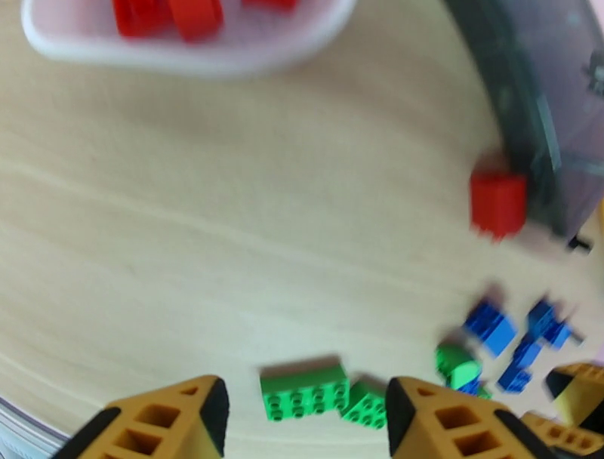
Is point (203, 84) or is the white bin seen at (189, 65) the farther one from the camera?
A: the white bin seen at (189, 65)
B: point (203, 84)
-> B
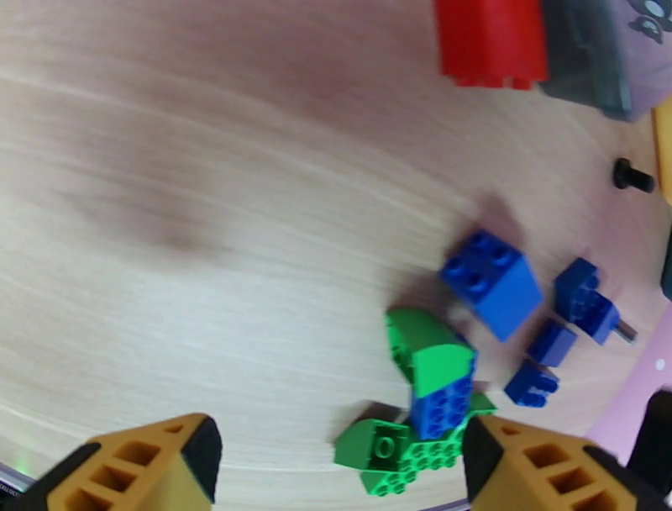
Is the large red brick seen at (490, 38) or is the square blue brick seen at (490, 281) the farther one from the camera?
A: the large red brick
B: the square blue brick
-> B
